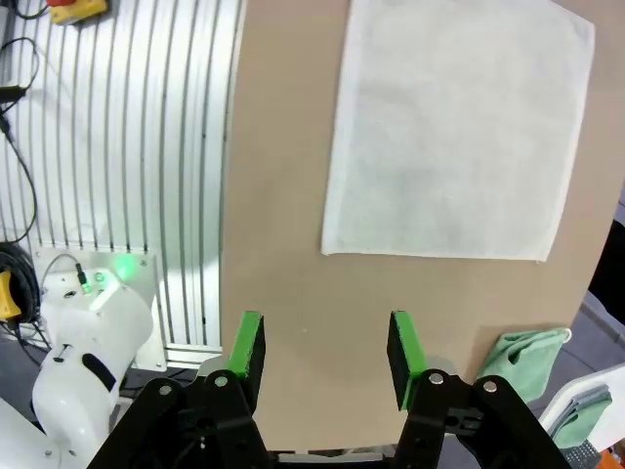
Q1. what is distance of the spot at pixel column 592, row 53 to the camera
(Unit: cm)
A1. 32.6 cm

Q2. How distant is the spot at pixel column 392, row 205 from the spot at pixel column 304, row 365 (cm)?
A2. 24.1 cm

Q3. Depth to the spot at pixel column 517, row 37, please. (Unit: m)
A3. 0.317 m

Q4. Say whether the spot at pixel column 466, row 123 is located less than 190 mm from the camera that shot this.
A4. no

